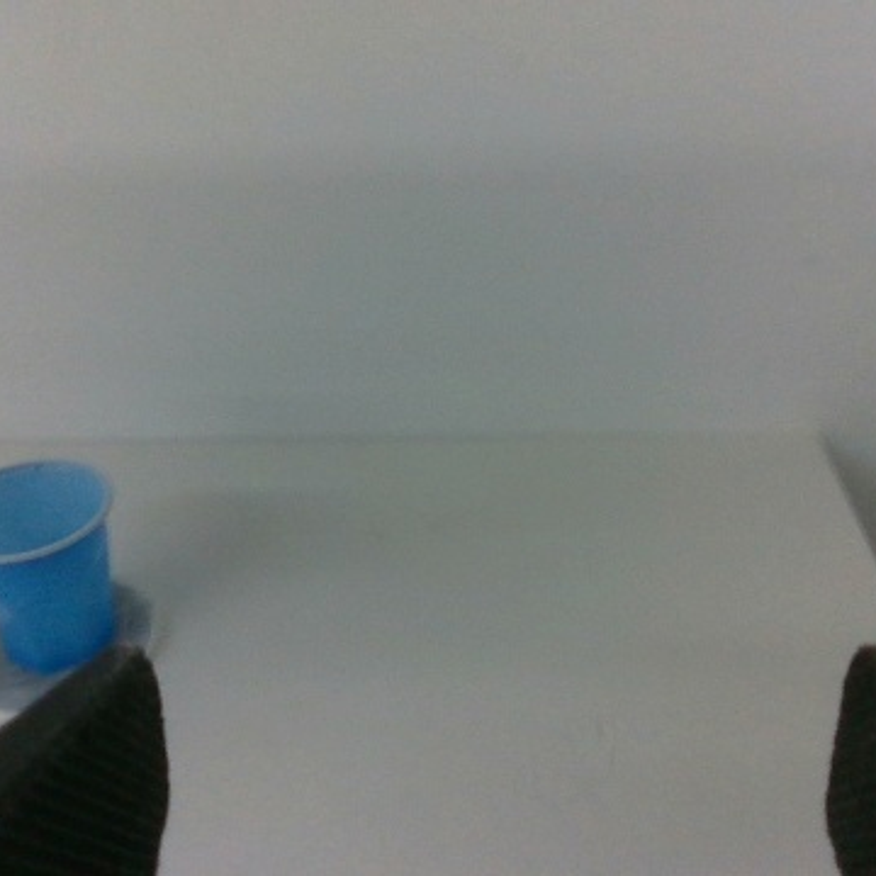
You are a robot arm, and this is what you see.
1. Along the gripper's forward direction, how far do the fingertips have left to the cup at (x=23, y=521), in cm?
The cup at (x=23, y=521) is 34.6 cm ahead.
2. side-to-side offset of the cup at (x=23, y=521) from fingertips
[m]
0.193 m to the left, more or less.
